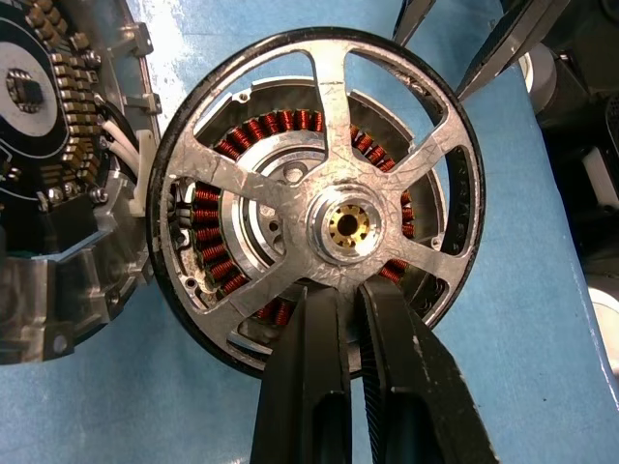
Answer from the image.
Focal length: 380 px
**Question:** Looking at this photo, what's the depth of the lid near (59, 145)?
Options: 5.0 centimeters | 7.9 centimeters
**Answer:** 7.9 centimeters

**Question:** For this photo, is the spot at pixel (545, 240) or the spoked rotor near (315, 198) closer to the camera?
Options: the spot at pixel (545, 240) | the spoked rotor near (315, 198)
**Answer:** the spoked rotor near (315, 198)

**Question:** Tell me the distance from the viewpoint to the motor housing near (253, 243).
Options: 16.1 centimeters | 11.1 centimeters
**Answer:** 11.1 centimeters

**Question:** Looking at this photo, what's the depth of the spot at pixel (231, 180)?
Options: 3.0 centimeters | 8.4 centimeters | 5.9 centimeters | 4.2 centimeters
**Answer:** 8.4 centimeters

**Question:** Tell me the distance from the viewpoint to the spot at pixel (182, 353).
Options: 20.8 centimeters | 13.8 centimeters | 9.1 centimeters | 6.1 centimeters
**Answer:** 13.8 centimeters

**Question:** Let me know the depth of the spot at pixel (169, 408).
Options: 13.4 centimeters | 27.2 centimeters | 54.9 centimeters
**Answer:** 13.4 centimeters

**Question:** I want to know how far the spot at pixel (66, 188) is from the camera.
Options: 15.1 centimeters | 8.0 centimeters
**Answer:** 8.0 centimeters

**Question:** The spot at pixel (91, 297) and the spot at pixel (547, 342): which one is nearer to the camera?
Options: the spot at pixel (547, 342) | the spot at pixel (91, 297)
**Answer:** the spot at pixel (91, 297)

